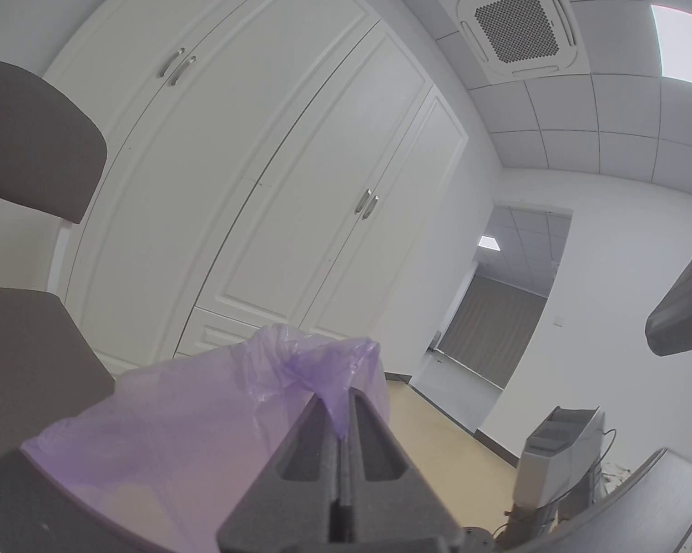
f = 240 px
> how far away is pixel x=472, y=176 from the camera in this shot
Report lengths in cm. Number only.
216.1
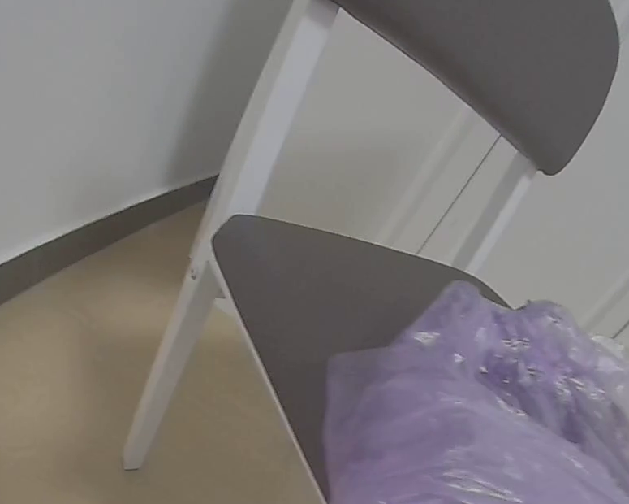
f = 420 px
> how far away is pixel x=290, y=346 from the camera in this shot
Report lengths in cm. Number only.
22.8
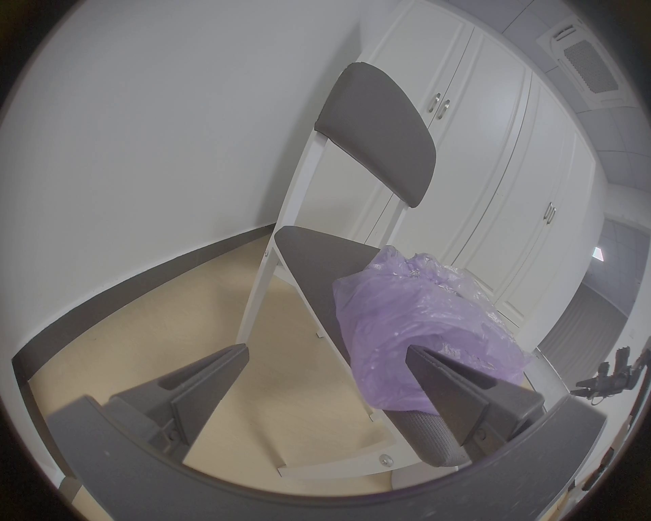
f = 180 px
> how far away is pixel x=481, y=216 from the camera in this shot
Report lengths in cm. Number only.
59.3
